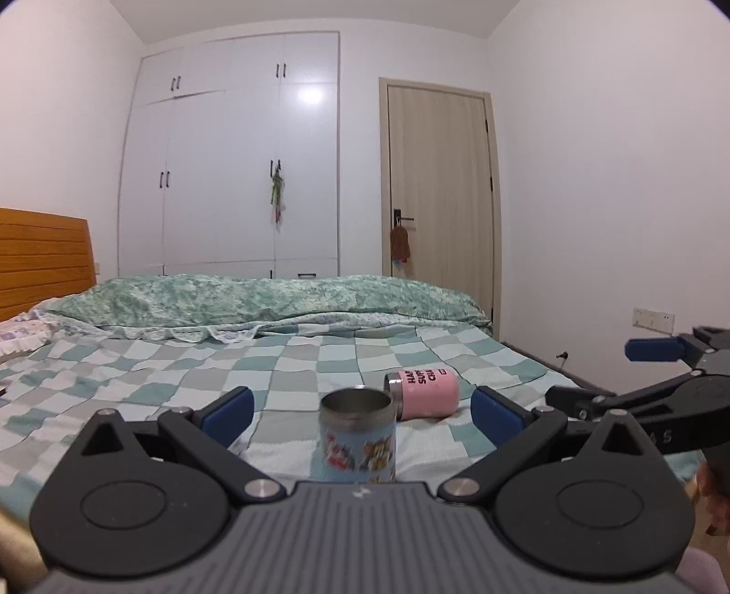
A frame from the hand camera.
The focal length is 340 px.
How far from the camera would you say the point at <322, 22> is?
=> 6.7 ft
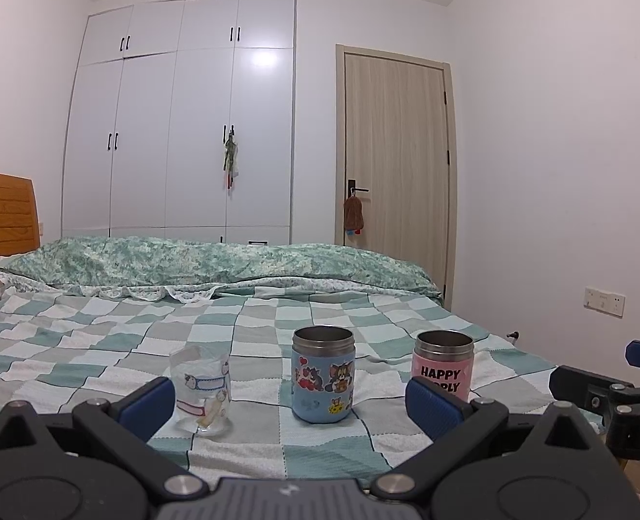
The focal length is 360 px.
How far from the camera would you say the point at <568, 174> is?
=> 4.8 ft
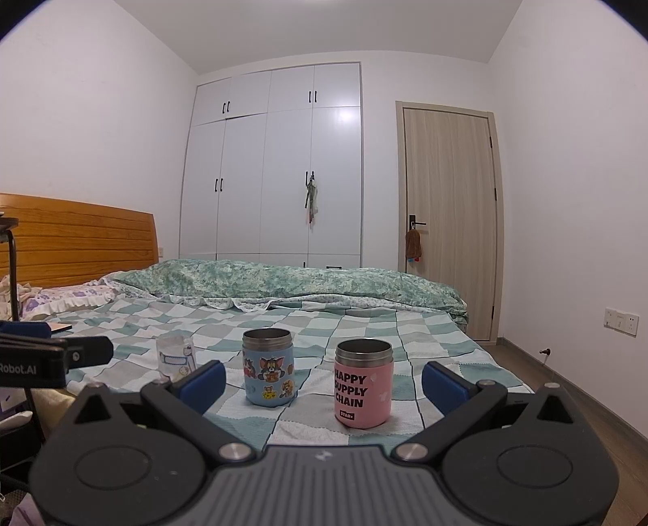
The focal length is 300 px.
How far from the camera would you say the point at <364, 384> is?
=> 1.2 ft
